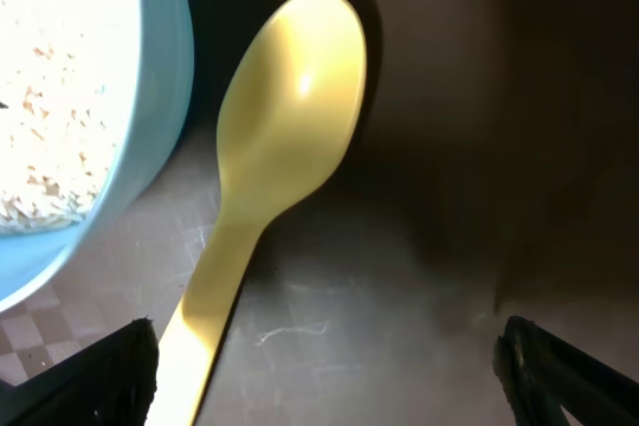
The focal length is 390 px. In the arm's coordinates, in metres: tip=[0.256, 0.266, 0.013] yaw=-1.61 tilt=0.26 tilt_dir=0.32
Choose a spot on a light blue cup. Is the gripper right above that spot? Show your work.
Light blue cup: at (0, 266)
Going straight down, the gripper lands at: (328, 312)
Gap right in the picture ≈ -0.076 m
Gap up in the picture ≈ 0.022 m
Picture right, in the arm's axes = (cos(yaw), sin(yaw)) = (cos(-1.61), sin(-1.61)) = (-0.039, -0.999)
Picture up, in the arm's axes = (-sin(yaw), cos(yaw)) = (0.999, -0.039)
Move = gap right · picture right + gap up · picture up = -0.076 · (-0.039, -0.999) + 0.022 · (0.999, -0.039) = (0.025, 0.075) m
New position = tip + move = (0.256, 0.266) + (0.025, 0.075) = (0.281, 0.341) m
Length of the move = √(0.025² + 0.075²) = 0.079 m
Lined up (within 0.02 m)? 0.079 ≥ 0.02, so no
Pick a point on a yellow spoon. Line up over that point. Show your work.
Yellow spoon: at (292, 102)
Going straight down, the gripper lands at: (328, 312)
Gap right in the picture ≈ -0.008 m
Gap up in the picture ≈ 0.062 m
Picture right, in the arm's axes = (cos(yaw), sin(yaw)) = (cos(-1.61), sin(-1.61)) = (-0.039, -0.999)
Picture up, in the arm's axes = (-sin(yaw), cos(yaw)) = (0.999, -0.039)
Move = gap right · picture right + gap up · picture up = -0.008 · (-0.039, -0.999) + 0.062 · (0.999, -0.039) = (0.062, 0.006) m
New position = tip + move = (0.256, 0.266) + (0.062, 0.006) = (0.318, 0.272) m
Length of the move = √(0.062² + 0.006²) = 0.062 m
Lined up before moving (within 0.02 m)? 0.062 ≥ 0.02, so no
